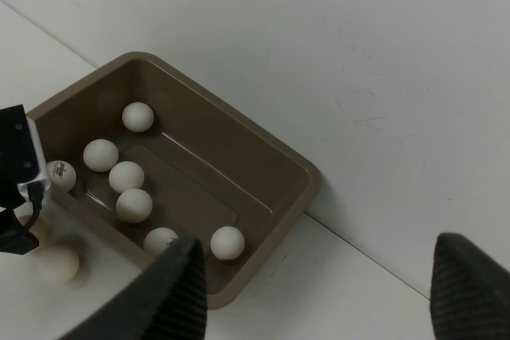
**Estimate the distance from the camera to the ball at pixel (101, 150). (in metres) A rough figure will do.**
Approx. 0.66 m

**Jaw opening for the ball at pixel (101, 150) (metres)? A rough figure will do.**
Approx. 0.04 m

